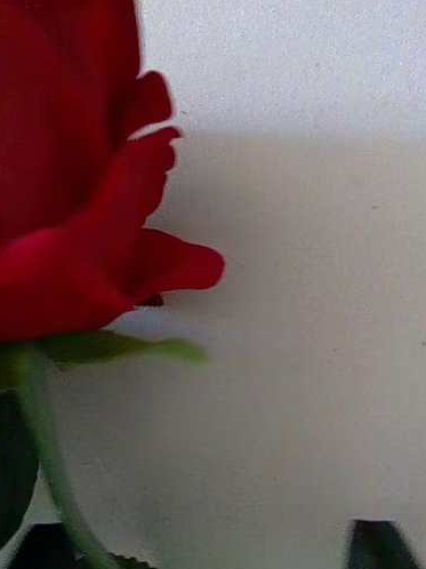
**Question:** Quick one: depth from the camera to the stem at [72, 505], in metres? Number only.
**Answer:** 0.113

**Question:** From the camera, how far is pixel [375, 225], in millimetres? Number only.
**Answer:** 116

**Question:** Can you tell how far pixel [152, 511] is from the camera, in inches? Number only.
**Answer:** 4.4

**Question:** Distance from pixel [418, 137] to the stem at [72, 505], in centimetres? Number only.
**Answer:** 13.1

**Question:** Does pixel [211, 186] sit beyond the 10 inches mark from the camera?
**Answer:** nope

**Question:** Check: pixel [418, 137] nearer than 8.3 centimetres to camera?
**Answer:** nope

